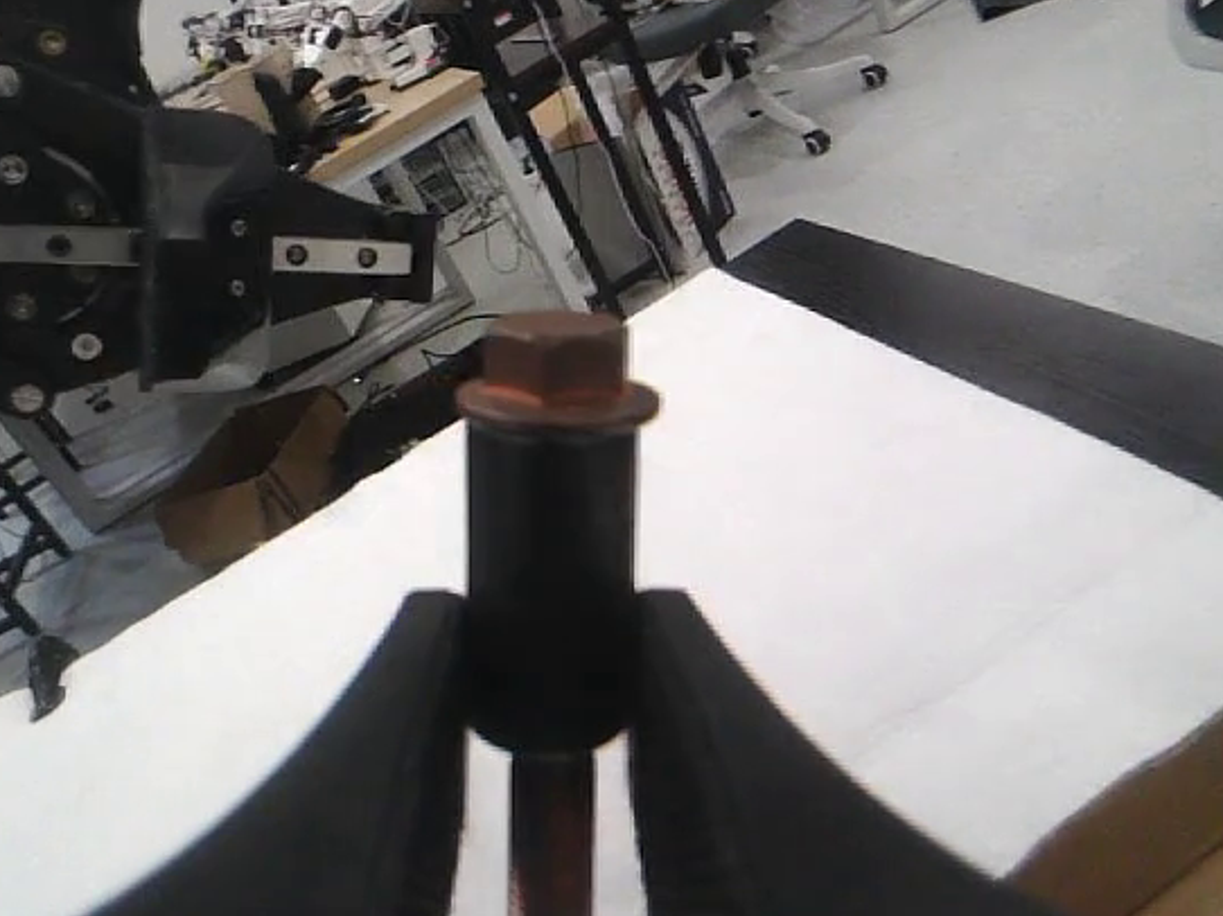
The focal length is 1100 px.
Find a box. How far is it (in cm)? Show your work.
Position in the image: (260, 474)
Edge pixels: (182, 555), (336, 400)
Span in pixels = sqrt((336 - 182)^2 + (555 - 400)^2) = 218 px
True span ≈ 41.9 cm
Depth = focal length * true span / span in pixels = 1100 * 41.9 / 218 = 211.4 cm
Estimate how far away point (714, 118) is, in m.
3.119
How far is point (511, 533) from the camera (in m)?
0.105
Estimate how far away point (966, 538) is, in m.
0.451
